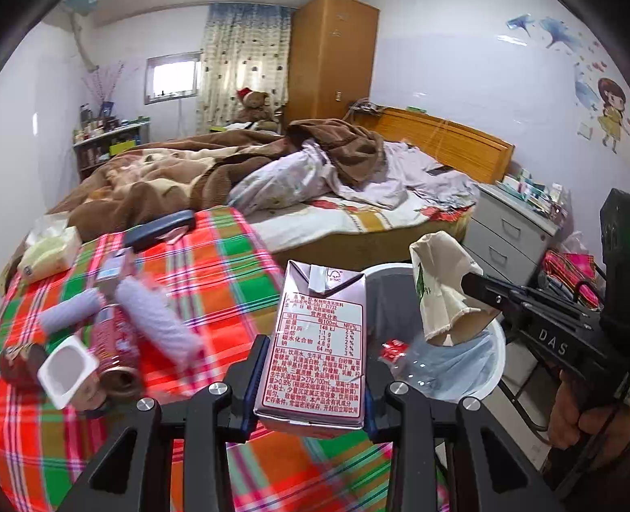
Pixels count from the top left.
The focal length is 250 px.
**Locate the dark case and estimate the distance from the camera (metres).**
(x=159, y=232), 0.36 m

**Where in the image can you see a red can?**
(x=115, y=349)

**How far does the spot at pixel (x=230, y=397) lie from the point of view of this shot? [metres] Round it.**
0.07

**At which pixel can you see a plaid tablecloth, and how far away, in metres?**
(x=216, y=276), 0.32 m

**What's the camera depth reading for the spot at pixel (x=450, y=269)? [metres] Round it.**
0.18

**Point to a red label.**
(x=394, y=349)

